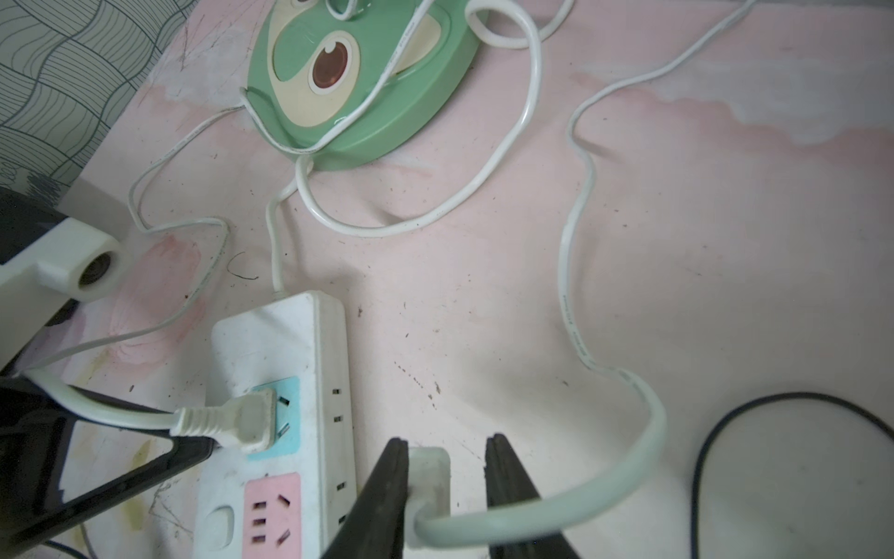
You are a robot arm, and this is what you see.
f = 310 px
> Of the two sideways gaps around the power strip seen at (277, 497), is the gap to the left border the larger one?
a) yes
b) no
b
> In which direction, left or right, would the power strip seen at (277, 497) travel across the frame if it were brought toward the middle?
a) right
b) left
a
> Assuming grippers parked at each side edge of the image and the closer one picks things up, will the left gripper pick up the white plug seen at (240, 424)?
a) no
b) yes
b
